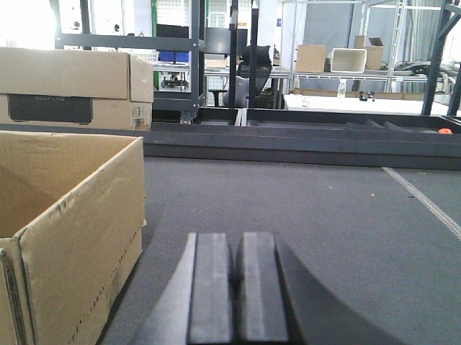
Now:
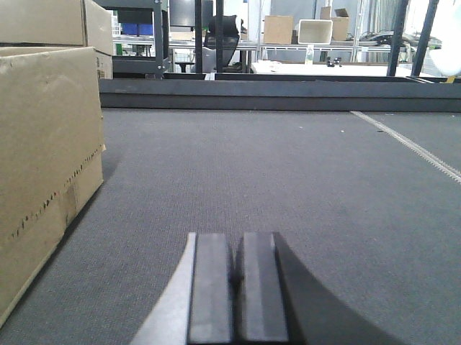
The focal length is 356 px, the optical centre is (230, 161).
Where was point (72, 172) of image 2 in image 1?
[117, 260]
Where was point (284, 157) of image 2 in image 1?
[313, 227]
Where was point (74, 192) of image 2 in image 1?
[118, 276]
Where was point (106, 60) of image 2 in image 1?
[147, 107]
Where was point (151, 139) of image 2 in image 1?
[186, 199]
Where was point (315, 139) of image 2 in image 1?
[344, 205]
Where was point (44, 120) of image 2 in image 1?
[99, 227]
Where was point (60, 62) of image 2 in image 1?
[114, 169]
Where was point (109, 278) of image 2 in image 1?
out of view
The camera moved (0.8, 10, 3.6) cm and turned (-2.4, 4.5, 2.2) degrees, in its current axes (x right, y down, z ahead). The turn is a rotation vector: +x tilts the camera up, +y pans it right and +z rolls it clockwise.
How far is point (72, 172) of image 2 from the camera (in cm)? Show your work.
In image 1: (117, 260)
Lens distortion: small
With the camera's turn undone = (117, 260) rotated by (2.4, -4.5, -2.2) degrees = (91, 252)
Disparity in y = 252 - 172 = 80 px
Pixels from centre = 252 - 161 = 91 px
Depth = (focal length · move down - pixels from centre · move ahead) / disparity = (356 · 10 - 91 · 3.6) / 80 = (3560 - 327.6) / 80 = 3232.4 / 80 = 40.4 cm
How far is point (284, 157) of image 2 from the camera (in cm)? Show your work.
In image 1: (313, 227)
Lens distortion: small
With the camera's turn undone = (313, 227) rotated by (2.4, -4.5, -2.2) degrees = (286, 208)
Disparity in y = 208 - 157 = 51 px
Pixels from centre = 208 - 161 = 47 px
Depth = (focal length · move down - pixels from centre · move ahead) / disparity = (356 · 10 - 47 · 3.6) / 51 = (3560 - 169.2) / 51 = 3390.8 / 51 = 66.5 cm
